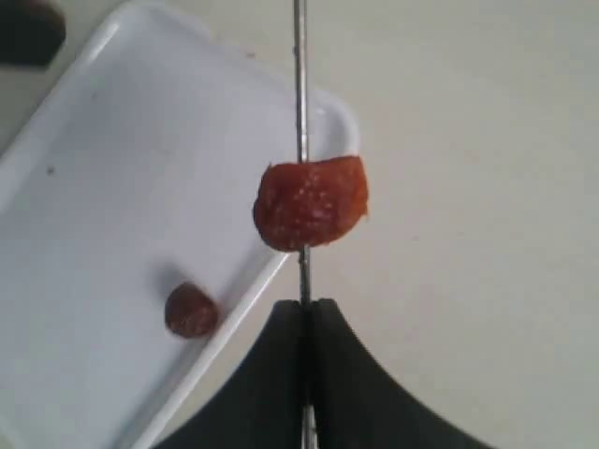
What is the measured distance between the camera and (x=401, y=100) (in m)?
0.24

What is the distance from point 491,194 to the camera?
0.728 ft

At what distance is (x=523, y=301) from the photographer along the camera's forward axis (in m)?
0.21

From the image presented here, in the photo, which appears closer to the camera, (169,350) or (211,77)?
(169,350)

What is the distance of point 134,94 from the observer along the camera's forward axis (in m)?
0.29

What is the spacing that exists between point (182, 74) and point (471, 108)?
17.0 cm

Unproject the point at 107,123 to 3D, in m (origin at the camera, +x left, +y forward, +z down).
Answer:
(0.119, 0.292, -0.051)

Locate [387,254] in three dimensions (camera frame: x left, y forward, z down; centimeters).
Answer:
(-4.4, 22.8, 2.4)

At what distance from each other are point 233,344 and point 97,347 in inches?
3.14

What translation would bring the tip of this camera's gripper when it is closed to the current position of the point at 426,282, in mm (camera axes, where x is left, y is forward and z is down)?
(-60, 100, 3)

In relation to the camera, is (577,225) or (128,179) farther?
(128,179)

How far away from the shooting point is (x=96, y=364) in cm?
25.5

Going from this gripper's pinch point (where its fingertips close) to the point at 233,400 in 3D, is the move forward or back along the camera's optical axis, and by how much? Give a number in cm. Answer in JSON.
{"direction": "back", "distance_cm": 4.6}

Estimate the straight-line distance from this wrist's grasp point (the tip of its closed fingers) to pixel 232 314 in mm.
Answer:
119

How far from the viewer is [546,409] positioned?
196 mm

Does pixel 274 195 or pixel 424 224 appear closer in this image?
pixel 274 195

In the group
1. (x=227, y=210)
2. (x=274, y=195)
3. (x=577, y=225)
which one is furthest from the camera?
(x=227, y=210)

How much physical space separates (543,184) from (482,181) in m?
0.03

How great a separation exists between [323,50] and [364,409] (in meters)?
0.23

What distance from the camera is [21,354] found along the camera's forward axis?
0.882 ft

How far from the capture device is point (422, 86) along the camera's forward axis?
244mm

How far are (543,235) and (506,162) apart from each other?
0.125ft

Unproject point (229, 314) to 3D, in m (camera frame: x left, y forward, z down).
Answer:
(0.034, 0.234, 0.055)

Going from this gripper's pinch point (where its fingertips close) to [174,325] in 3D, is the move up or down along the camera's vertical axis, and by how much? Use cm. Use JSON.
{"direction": "down", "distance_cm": 2.5}

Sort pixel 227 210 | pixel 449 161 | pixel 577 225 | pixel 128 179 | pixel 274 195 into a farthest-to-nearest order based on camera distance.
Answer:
pixel 128 179, pixel 227 210, pixel 449 161, pixel 577 225, pixel 274 195

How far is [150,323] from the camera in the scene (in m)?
0.25
